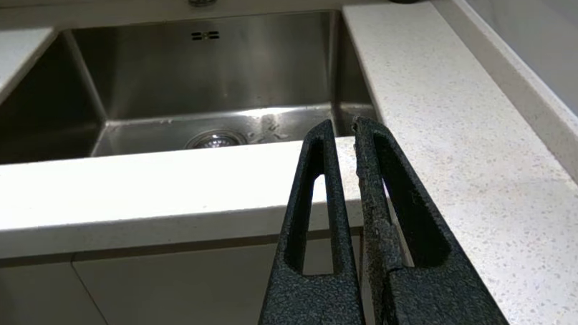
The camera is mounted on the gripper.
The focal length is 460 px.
Is point (61, 44) less than 0.4 meters away from where the picture was taken?

No

Identify the one closer to the camera: point (551, 171) or point (243, 38).

Point (551, 171)

Give me the range from the camera to point (40, 49). [metres] Roughly is fine.

0.74 meters

If I'm looking through this camera, how far away is point (191, 139)? [metres] Roughly is fine.

0.88 meters

How far from point (40, 49) is point (61, 44)? [metres] Roughly is fine.

0.06 meters

distance camera point (421, 37)
[metres] Roughly is fine.

0.68 meters

